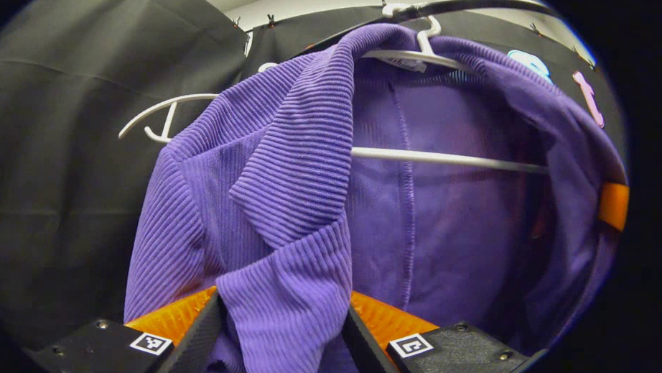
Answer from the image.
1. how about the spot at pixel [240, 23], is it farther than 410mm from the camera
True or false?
true
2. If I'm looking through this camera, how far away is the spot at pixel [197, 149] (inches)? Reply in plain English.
The distance from the camera to the spot at pixel [197, 149] is 5.1in.
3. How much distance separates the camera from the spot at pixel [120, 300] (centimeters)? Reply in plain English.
From where the picture was taken, the spot at pixel [120, 300] is about 34.4cm away.
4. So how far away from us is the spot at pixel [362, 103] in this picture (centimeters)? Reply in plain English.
Looking through the camera, the spot at pixel [362, 103] is about 16.3cm away.
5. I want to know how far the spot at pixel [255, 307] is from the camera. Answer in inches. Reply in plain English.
Measured from the camera, the spot at pixel [255, 307] is 3.9in away.
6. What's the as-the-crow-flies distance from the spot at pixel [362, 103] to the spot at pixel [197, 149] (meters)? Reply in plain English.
The spot at pixel [362, 103] and the spot at pixel [197, 149] are 0.125m apart.
